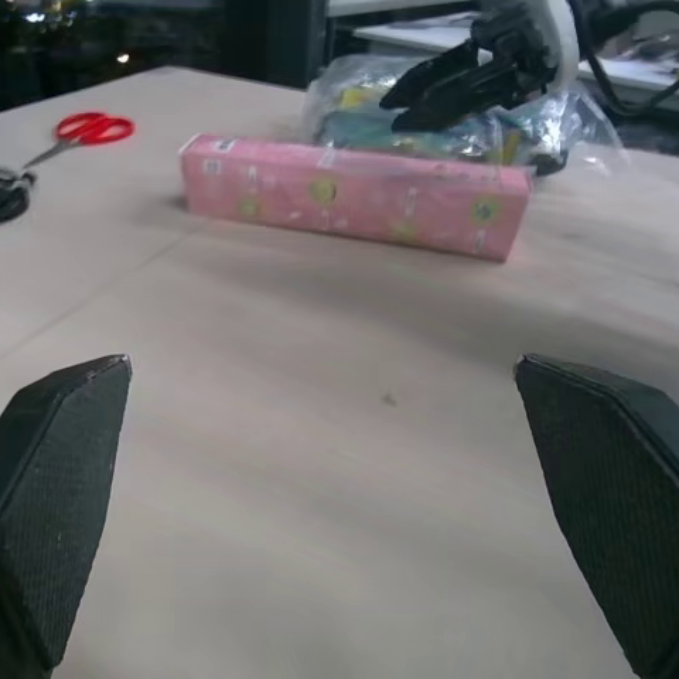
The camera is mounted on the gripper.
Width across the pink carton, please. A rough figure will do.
~6 cm
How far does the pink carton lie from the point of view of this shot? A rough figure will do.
~40 cm
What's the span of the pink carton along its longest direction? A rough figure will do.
~25 cm
